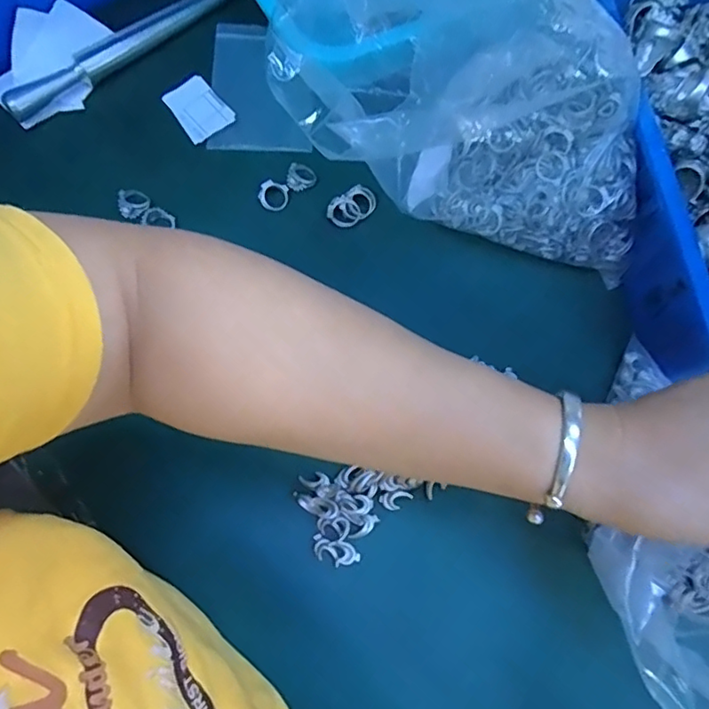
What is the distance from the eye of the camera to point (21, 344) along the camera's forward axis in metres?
0.16

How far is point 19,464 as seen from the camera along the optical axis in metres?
0.35

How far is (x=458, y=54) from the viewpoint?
0.38 meters

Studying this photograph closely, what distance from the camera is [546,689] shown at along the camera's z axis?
33.6cm

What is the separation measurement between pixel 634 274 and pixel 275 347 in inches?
11.77

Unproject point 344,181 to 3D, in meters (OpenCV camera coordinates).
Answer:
(-0.008, -0.128, 0.421)

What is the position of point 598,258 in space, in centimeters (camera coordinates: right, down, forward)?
(17.5, -6.9, 40.8)

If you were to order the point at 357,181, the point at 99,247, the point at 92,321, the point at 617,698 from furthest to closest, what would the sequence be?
the point at 357,181
the point at 617,698
the point at 99,247
the point at 92,321

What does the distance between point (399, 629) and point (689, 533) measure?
0.697 feet

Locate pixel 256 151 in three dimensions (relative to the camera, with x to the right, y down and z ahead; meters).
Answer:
(-0.075, -0.154, 0.431)

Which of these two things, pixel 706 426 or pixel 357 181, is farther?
pixel 357 181

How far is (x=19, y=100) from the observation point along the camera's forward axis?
0.41 meters

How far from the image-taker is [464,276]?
0.45 m

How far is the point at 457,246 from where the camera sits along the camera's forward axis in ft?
1.44

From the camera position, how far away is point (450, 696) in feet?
1.12

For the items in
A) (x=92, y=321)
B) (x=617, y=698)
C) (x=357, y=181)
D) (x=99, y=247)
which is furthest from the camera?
(x=357, y=181)

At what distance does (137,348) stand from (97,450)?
6.81 inches

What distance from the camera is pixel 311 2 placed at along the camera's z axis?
0.34 metres

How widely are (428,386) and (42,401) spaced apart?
0.13 metres

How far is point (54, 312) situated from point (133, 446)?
7.98 inches

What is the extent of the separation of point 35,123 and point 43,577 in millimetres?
374

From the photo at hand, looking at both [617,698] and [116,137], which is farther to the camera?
[116,137]

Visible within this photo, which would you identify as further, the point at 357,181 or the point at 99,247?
the point at 357,181
